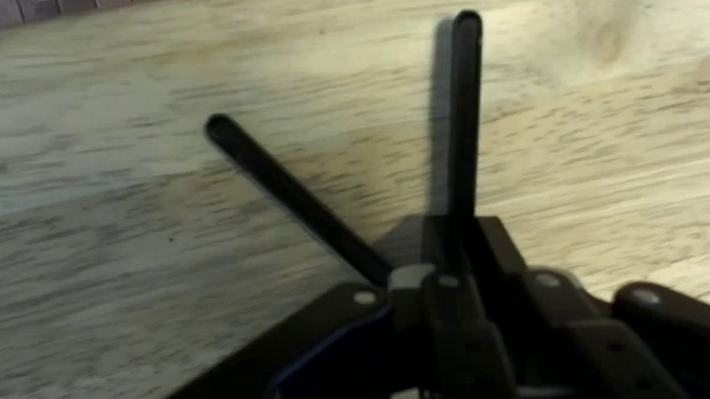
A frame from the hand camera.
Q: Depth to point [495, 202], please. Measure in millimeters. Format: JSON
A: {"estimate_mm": 177}
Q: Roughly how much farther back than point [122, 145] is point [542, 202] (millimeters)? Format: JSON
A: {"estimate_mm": 24}
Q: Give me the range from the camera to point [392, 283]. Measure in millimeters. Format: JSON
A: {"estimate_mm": 140}
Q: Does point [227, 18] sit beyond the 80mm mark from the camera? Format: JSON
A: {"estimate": true}
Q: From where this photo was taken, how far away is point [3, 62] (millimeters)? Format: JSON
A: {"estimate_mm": 149}
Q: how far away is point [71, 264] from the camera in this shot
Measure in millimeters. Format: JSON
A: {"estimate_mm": 161}
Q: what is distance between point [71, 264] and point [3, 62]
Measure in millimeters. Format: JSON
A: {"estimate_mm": 54}
